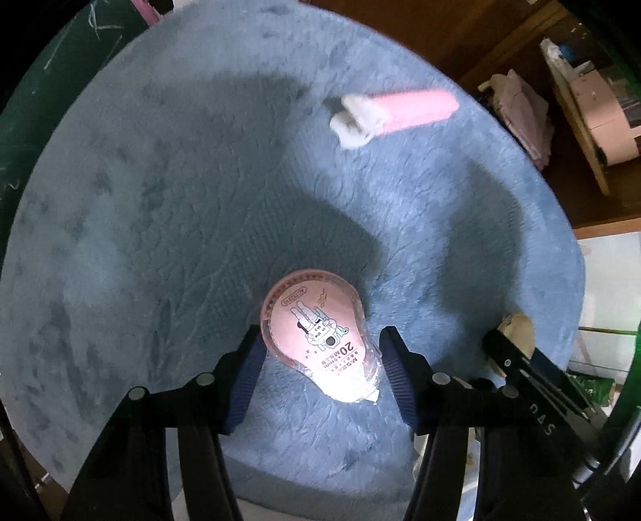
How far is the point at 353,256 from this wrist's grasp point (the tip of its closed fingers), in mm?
46

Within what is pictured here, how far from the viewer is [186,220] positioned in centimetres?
12.2

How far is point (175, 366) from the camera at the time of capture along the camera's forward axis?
0.386 feet

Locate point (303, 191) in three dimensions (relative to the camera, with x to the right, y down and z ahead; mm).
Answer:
(-10, -43, 135)

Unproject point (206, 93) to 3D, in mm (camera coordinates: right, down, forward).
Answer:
(-79, -119, 124)

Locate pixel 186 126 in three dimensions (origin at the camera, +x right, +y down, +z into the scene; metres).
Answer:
(-0.087, -0.091, 0.122)

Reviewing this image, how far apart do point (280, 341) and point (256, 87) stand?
0.159 metres

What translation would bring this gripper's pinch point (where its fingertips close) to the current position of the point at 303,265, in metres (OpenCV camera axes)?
(-0.010, -0.036, 0.004)

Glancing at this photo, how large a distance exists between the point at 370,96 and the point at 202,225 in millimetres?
146

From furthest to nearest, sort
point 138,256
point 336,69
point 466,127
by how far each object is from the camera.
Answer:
point 466,127 → point 336,69 → point 138,256

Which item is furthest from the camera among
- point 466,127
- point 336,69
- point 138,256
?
point 466,127

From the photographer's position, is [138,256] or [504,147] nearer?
[138,256]

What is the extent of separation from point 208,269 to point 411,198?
0.130 metres

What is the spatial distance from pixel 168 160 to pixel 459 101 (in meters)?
0.246

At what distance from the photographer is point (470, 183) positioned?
0.161 metres

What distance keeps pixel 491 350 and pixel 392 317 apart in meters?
0.092

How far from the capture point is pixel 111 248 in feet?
0.364

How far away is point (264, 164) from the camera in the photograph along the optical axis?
131 mm

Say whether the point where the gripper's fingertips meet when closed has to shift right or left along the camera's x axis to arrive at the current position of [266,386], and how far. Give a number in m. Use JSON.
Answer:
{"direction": "left", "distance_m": 0.031}

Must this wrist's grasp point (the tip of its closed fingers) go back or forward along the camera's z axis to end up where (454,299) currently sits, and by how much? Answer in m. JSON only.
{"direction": "forward", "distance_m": 0.023}

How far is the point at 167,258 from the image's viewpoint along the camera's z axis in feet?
0.391

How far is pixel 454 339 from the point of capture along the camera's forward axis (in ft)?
0.501

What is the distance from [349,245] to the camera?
0.458 ft

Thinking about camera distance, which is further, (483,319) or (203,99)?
(483,319)

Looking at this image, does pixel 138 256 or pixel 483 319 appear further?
pixel 483 319

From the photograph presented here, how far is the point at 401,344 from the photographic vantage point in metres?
0.097

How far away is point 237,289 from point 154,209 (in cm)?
7.0
